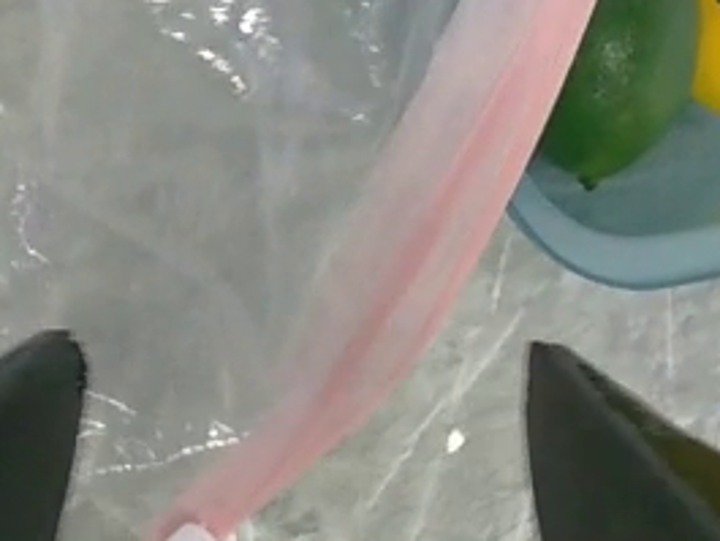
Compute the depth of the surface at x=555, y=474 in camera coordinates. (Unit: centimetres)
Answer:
Approximately 12.9 cm.
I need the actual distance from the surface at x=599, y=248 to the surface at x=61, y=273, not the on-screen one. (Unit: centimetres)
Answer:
Approximately 15.7 cm.
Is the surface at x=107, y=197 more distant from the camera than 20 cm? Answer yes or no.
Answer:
Yes.
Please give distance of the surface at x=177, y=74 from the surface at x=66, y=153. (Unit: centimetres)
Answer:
Approximately 4.2 cm.
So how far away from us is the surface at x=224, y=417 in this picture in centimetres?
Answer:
Approximately 34.3 cm.
